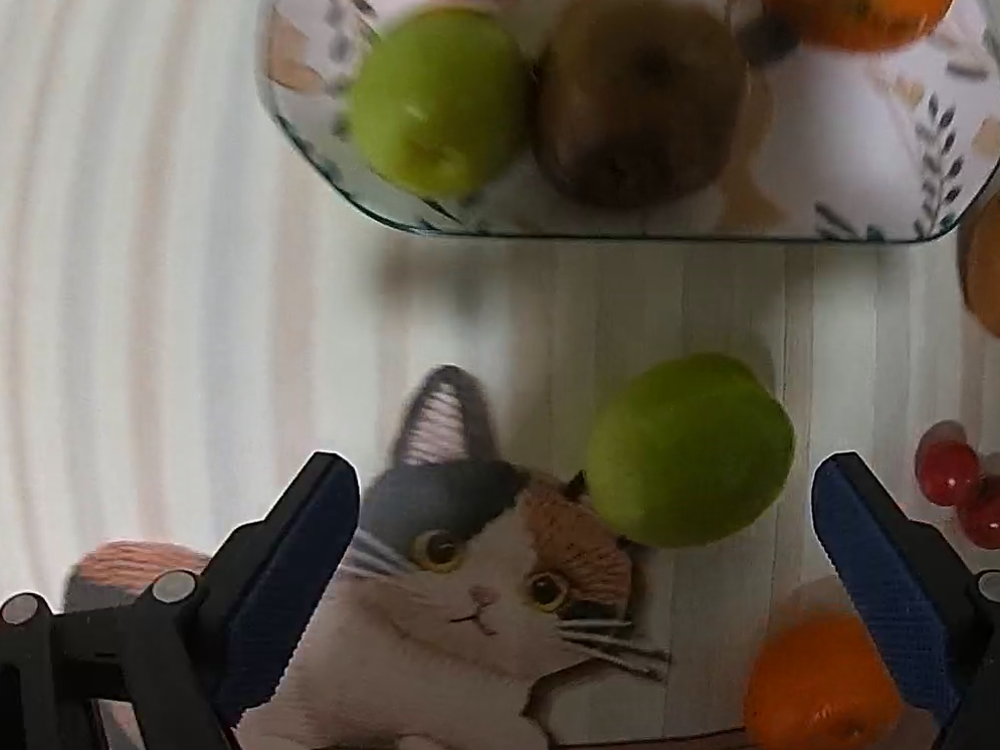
A gripper closing on the green fruit at x=691, y=447 needs an opening of about 5.7 centimetres.
Measured from the camera, the green apple at x=440, y=89 is 14.2 centimetres away.
Looking at the brown kiwi-like fruit at x=641, y=75 and the floral plate, the camera sits closer to the brown kiwi-like fruit.
